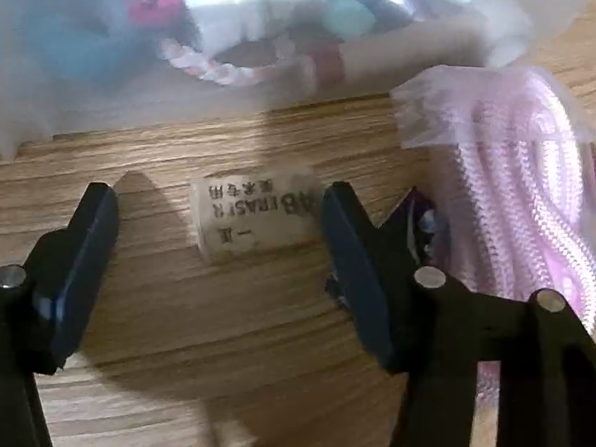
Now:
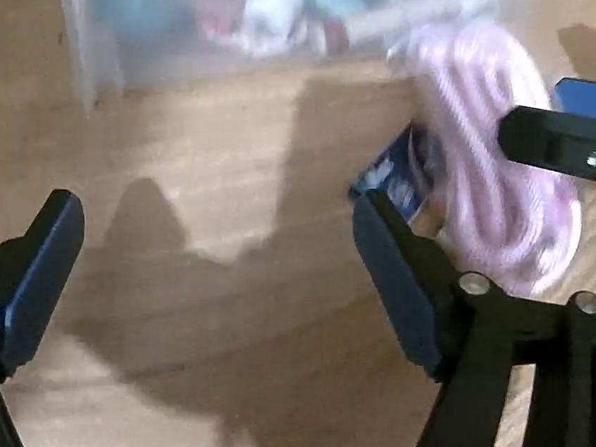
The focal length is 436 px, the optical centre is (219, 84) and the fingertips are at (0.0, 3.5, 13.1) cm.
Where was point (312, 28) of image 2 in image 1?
[299, 60]
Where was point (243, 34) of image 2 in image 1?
[211, 64]
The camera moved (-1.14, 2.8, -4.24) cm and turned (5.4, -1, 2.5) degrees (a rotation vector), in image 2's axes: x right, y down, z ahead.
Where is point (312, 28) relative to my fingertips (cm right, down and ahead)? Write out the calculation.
In image 1: (299, 60)
Lens distortion: small
Corrected for the turn = (299, 60) rotated by (-5.4, 1, -2.5) degrees = (307, 97)
Shift in y = 97 - 28 = 69 px
Pixels from centre = 97 - 84 = 13 px
Depth = (focal length * move down - pixels from centre * move ahead) / shift = (436 * 2.8 - 13 * (-4.24)) / 69 = (1220.8 - (-55.12)) / 69 = 1275.92 / 69 = 18.5 cm
Right of the camera ≈ 4.1 cm
Down from the camera ≈ -2.5 cm
From the fingertips = (right, down, depth) - fingertips = (4.1, -2.5, 18.5) - (0.0, 3.5, 13.1) = (4.1, -6.0, 5.4) cm
Between the fingers? no
